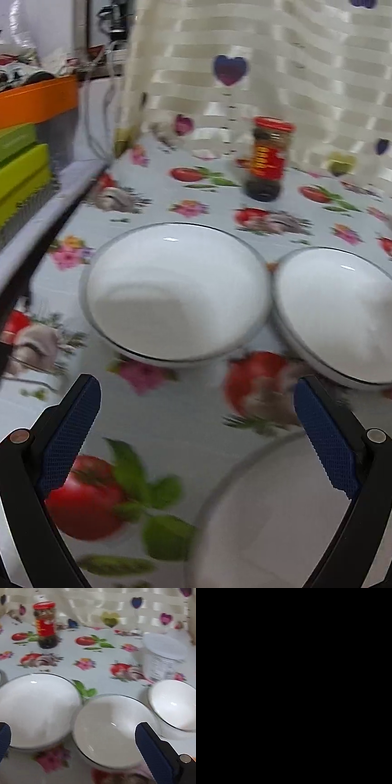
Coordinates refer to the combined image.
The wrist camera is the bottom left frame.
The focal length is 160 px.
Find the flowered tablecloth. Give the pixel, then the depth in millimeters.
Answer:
(94, 662), 421 millimeters

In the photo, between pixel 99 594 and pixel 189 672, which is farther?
pixel 99 594

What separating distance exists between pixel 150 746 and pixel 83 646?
1.419ft

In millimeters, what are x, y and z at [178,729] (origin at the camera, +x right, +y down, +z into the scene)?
(115, 61, 206)

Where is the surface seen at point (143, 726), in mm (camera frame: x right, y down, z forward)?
(29, 26, 101)

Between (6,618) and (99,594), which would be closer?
(99,594)

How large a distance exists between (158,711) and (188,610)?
0.440 m

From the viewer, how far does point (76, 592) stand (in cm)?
48.4

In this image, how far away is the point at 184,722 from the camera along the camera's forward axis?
279mm

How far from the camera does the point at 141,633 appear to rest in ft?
1.919

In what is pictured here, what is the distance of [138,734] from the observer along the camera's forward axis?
10.5cm

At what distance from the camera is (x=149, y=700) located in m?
0.247

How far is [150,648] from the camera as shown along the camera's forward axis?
0.326 metres

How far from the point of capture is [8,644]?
479 mm

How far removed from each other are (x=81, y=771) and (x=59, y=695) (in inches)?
6.05

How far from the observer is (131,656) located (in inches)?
18.16

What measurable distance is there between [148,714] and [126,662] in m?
0.231

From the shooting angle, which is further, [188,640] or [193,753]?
[188,640]
